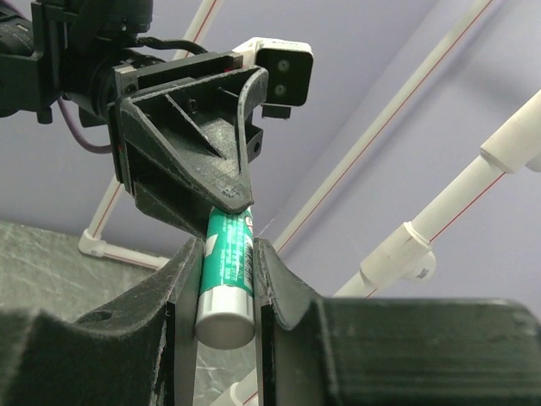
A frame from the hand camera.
Please tell me the depth of the green barrel located at (228,255) as seen from the camera. (Unit: millimetres)
~138 millimeters
Between point (136,377) and point (50,306), how much farther out is the latter, in millimetres?
~538 millimeters
Could you estimate how far point (359,282) is from the camera, in millimetres?
~377 millimeters
closer one? point (287,111) / point (14,163)
point (287,111)
i need the depth for point (186,154)
(Unit: millimetres)
~178 millimeters
Let me know the depth of point (165,383). (Unit: millimetres)
~77 millimeters
How far is point (14,163) from the green barrel located at (228,255), in millimetres?
~667 millimeters
Find the distance between point (186,154) and point (50,306). (Unit: millimetres)
~563 millimeters
